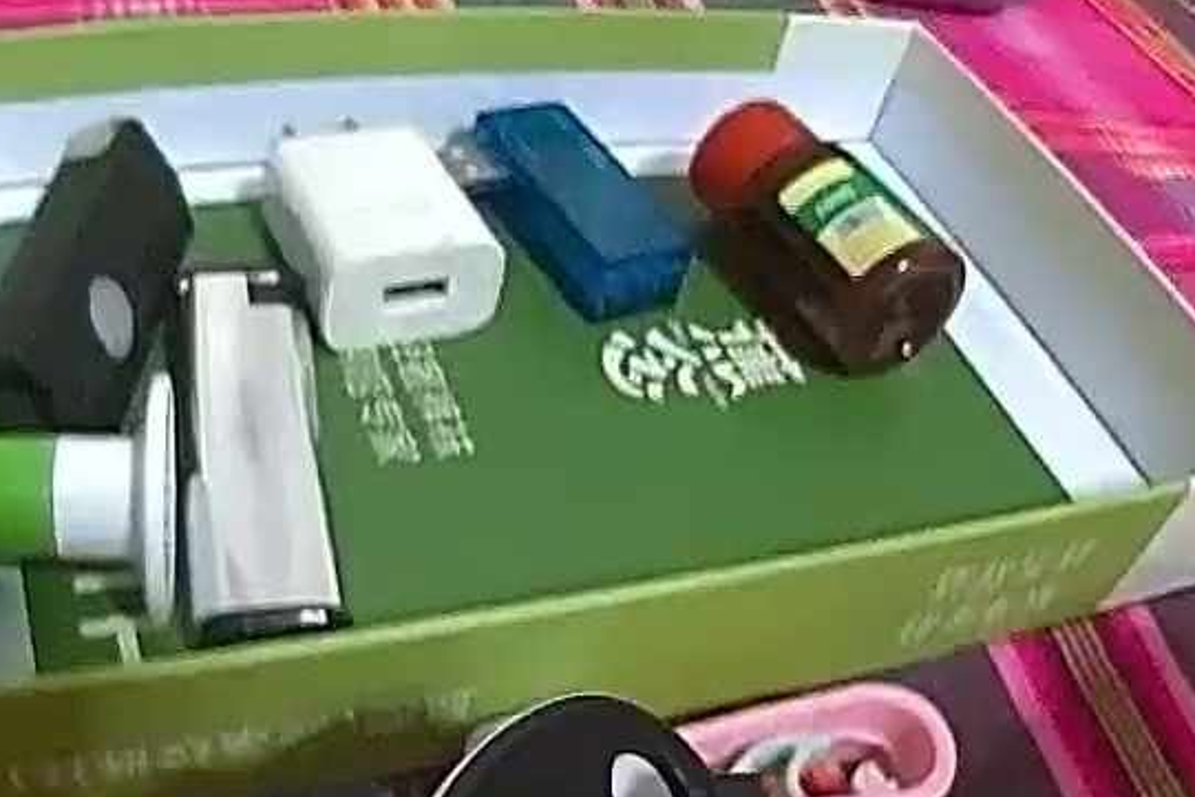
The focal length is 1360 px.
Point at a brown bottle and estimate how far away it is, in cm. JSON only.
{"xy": [829, 272], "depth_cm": 24.4}
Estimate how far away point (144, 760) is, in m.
0.156
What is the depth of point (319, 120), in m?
0.265
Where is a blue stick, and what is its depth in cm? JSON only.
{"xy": [590, 232], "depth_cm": 25.0}
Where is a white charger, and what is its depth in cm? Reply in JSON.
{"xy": [389, 272], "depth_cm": 22.8}
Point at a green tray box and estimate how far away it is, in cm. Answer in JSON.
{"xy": [385, 723], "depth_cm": 16.8}
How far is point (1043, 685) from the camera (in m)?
0.215
